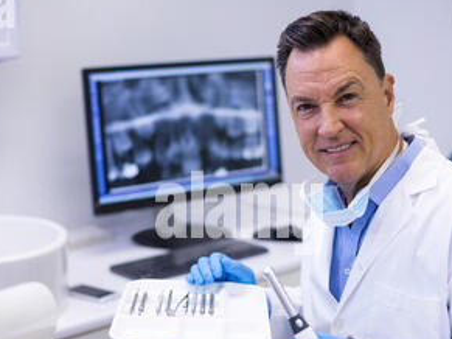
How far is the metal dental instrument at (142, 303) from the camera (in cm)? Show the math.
Edges: (144, 292), (140, 314)
Real size across the view ≈ 2.8 cm
Size in pixels = √((144 - 140)² + (314 - 292)²) = 22 px
Focal length ≈ 740 px
Distance from the camera = focal length × real size / size in pixels = 740 × 2.8 / 22 = 94.2 cm
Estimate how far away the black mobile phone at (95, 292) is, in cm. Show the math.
Edges: (69, 287), (115, 297)
Real size across the view ≈ 11.2 cm
Size in pixels = √((115 - 69)² + (297 - 287)²) = 47 px
Distance from the camera = focal length × real size / size in pixels = 740 × 11.2 / 47 = 176.3 cm
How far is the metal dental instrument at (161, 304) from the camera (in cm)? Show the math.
Edges: (164, 295), (157, 314)
Real size across the view ≈ 2.6 cm
Size in pixels = √((164 - 157)² + (314 - 295)²) = 20 px
Distance from the camera = focal length × real size / size in pixels = 740 × 2.6 / 20 = 96.2 cm
